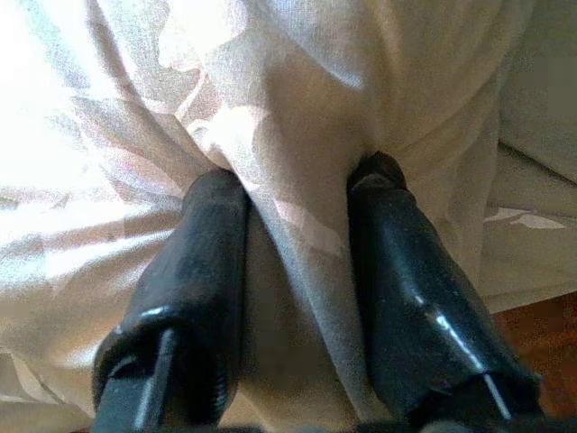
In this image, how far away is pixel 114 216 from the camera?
9.6 centimetres

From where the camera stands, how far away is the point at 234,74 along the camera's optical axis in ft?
0.213

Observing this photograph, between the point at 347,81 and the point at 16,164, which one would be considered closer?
the point at 347,81

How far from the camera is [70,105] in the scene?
9.0 centimetres

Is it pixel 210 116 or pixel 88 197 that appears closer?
pixel 210 116

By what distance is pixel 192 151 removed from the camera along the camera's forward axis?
87mm

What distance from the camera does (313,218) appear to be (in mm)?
63

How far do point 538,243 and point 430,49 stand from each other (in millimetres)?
130

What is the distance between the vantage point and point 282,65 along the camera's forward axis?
0.210ft

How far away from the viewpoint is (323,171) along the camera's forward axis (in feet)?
0.222

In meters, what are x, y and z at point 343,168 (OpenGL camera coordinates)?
(0.011, 0.009, -0.072)

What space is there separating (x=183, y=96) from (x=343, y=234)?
4.6 cm

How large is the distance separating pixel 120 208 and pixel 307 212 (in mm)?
58

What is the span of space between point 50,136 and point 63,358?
0.209 ft

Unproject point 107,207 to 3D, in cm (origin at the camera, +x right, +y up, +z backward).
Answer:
(-4.8, 0.2, -9.6)

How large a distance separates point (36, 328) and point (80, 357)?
0.048 ft

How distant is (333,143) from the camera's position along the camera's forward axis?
7.0cm

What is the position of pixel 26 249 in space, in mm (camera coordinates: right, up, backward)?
(-71, -10, -99)

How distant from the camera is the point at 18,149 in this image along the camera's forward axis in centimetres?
9.9

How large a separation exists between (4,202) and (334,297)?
0.097 meters

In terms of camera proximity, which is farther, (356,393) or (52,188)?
(52,188)
